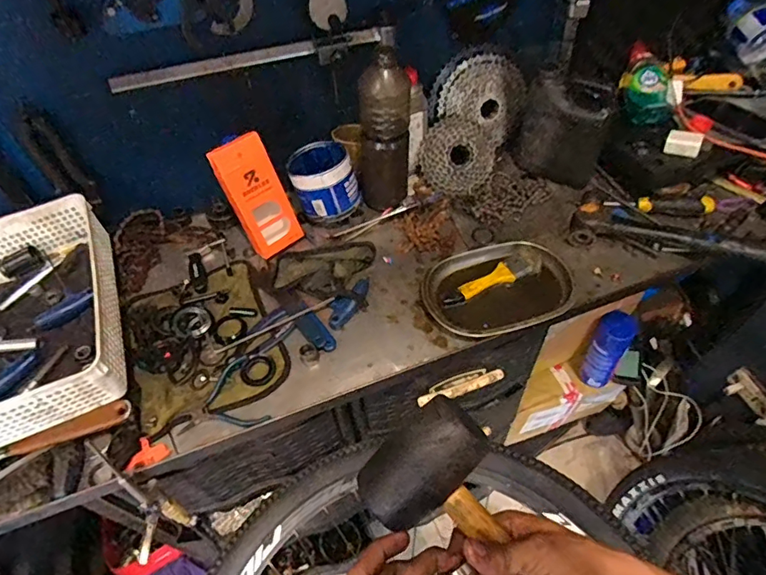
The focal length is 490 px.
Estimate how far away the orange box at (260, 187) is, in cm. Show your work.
Opposite edges: (230, 141), (285, 249)
Actual span ≈ 18.5 cm
Span in the image = √((285 − 230)² + (249 − 141)²) = 121 px
Depth = focal length × actual span ÷ span in the image = 490 × 18.5 ÷ 121 = 74.9 cm
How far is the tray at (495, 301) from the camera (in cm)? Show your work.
Opposite edges: (424, 307), (570, 272)
Actual span ≈ 22.0 cm
Span in the image = √((570 − 424)² + (307 − 272)²) = 150 px
Depth = focal length × actual span ÷ span in the image = 490 × 22.0 ÷ 150 = 71.9 cm
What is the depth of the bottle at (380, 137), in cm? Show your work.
Opposite edges: (381, 43), (381, 212)
Actual span ≈ 25.9 cm
Span in the image = 212 − 43 = 169 px
Depth = focal length × actual span ÷ span in the image = 490 × 25.9 ÷ 169 = 75.1 cm
